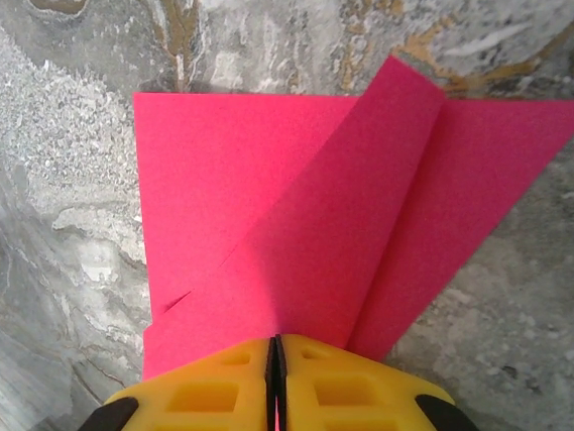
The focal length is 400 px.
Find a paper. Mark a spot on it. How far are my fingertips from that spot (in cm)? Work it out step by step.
Where the fingertips would meet: at (277, 354), depth: about 9.3 cm
Paper: at (317, 217), depth: about 7.9 cm
Forward = object depth - fingertip depth = 7.9 - 9.3 = -1.4 cm
Right of the fingertips: about 0.8 cm
Down from the fingertips: about -3.3 cm
Distance = sqrt(forward^2 + right^2 + down^2) = sqrt((-1.4)^2 + 0.8^2 + (-3.3)^2) = 3.7 cm
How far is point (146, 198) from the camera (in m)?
0.107
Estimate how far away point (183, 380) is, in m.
0.069
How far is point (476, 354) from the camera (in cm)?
7.0
